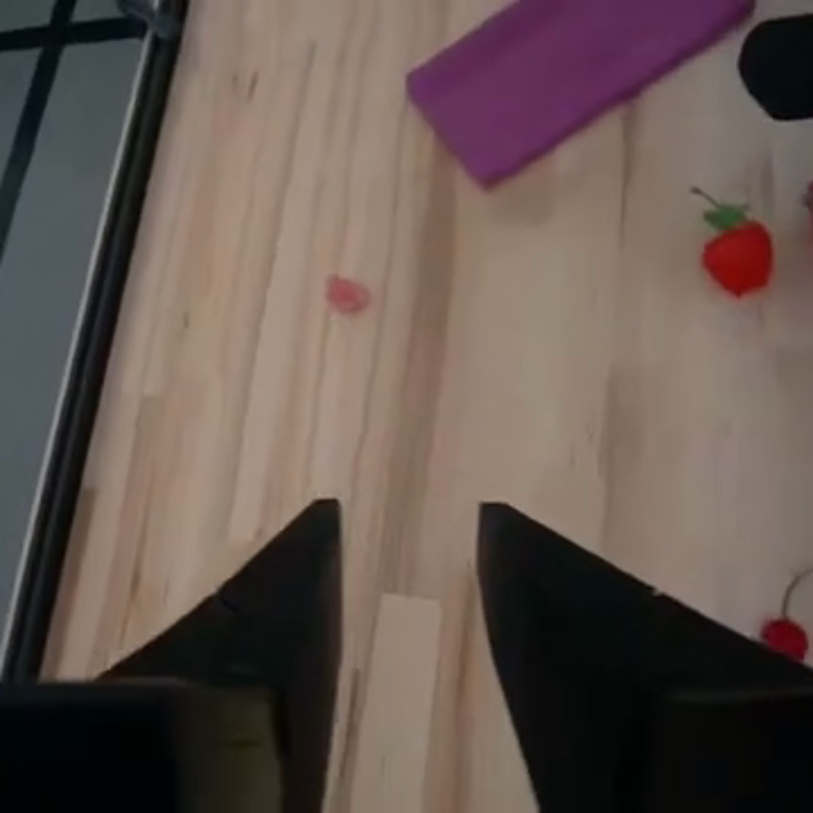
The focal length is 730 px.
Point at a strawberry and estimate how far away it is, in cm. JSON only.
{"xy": [737, 258], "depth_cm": 44.6}
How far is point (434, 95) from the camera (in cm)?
56.1
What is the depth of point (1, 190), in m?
1.859
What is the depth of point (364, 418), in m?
0.519
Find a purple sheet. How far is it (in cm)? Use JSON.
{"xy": [556, 57], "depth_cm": 54.0}
